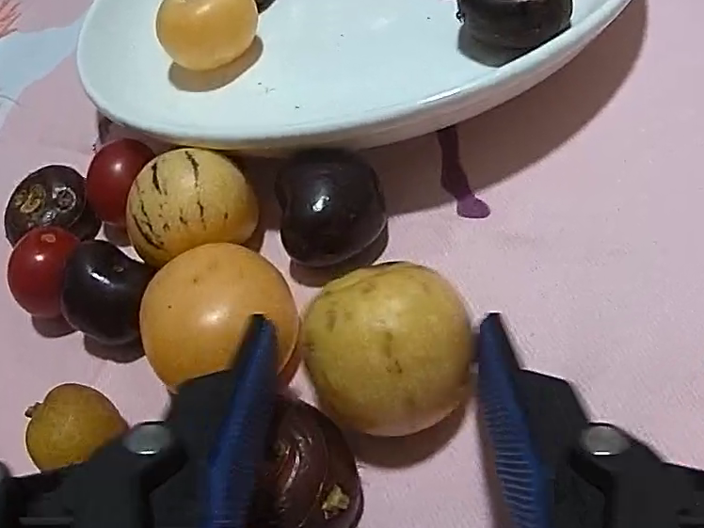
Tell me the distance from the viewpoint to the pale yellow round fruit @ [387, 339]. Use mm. 106 millimeters or so.
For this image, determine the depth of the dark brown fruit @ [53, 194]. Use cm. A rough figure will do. 19 centimeters.
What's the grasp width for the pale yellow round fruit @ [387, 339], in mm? Somewhere near 34 millimeters.
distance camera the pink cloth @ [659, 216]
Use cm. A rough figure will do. The depth is 15 centimeters.
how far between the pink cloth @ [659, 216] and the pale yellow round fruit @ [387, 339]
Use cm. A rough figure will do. approx 9 centimeters
